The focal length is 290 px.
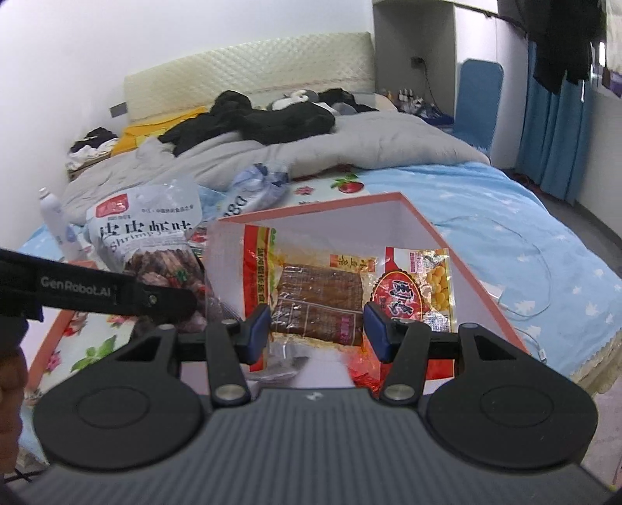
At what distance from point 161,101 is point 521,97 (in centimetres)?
264.7

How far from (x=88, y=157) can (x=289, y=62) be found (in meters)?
1.53

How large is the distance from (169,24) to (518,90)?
2592 mm

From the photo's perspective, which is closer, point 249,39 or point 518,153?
point 249,39

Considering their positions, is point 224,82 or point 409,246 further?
point 224,82

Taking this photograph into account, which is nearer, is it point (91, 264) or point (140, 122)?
point (91, 264)

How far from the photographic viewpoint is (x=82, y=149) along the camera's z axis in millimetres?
1444

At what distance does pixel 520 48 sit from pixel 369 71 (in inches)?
47.69

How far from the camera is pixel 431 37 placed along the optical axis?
1.51 metres

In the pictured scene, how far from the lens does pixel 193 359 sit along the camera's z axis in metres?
0.08

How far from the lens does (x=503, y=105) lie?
1598mm

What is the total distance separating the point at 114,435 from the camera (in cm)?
3.5

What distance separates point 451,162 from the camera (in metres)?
0.79

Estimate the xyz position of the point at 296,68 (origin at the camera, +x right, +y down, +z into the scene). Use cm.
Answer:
(-12.8, -116.5, 170.7)

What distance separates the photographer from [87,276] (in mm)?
91

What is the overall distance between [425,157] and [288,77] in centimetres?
137.5

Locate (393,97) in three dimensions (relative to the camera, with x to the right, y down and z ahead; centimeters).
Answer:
(57.7, -106.0, 189.1)

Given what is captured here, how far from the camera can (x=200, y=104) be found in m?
1.73

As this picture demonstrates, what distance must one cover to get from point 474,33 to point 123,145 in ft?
7.84

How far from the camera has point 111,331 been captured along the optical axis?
1.297 feet

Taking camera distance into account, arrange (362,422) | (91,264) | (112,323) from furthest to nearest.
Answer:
(91,264)
(112,323)
(362,422)

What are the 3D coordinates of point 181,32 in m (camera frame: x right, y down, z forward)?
(-0.947, -1.475, 1.478)

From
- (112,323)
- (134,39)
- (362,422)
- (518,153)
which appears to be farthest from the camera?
(518,153)
